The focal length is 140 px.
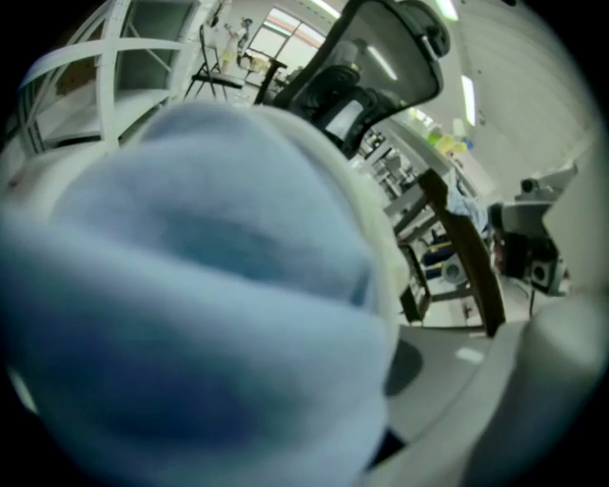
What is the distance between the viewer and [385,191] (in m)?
3.383

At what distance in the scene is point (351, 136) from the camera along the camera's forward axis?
19.63 inches

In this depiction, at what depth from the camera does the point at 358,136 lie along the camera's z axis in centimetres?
58.3

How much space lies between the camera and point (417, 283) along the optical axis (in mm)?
716

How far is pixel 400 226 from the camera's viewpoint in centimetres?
48.8

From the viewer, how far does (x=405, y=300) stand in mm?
539

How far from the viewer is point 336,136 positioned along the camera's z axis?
48.6 cm

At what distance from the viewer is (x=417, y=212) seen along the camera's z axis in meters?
0.424
